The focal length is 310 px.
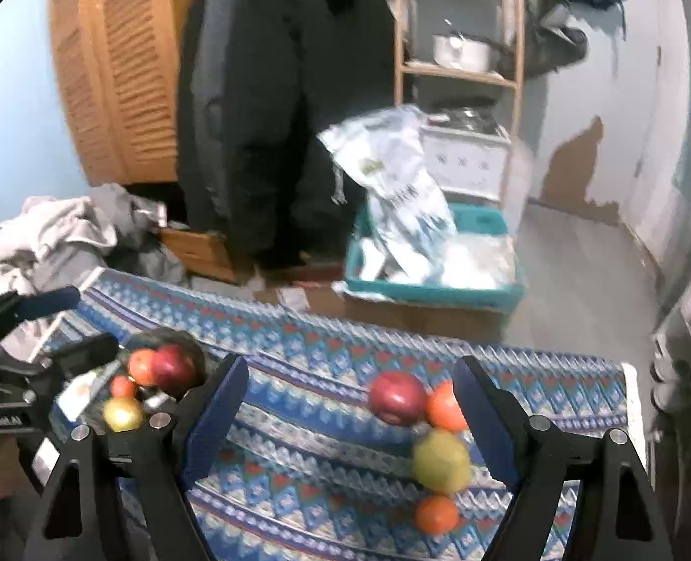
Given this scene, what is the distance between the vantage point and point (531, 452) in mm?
62

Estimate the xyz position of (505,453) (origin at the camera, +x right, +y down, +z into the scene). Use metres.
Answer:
(0.043, 0.047, 0.066)

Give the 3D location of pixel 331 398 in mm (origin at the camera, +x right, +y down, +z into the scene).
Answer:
(-19, 157, 389)

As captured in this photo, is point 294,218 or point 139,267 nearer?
point 294,218

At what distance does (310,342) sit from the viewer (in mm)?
441

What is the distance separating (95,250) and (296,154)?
58.7 centimetres

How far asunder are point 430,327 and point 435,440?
34.3 cm

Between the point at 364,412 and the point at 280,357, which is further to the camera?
the point at 280,357

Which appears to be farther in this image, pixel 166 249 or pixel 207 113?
pixel 166 249

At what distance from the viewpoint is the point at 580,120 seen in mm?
1024

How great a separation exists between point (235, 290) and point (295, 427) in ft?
2.642

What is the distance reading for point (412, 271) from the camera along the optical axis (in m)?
0.605

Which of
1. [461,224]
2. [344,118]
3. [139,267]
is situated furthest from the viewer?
[139,267]

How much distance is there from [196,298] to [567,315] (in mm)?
1146

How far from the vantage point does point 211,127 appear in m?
0.555

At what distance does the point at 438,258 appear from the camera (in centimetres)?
59.3

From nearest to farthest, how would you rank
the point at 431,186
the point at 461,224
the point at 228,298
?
the point at 228,298 < the point at 431,186 < the point at 461,224

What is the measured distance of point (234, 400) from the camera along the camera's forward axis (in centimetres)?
10.0

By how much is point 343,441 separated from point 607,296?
4.063 feet

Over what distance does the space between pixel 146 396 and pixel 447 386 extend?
0.449m

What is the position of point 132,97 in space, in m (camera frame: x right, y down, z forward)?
(-0.636, -0.543, 0.624)

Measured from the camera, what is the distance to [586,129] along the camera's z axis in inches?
40.76

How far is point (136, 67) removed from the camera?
21.75 inches
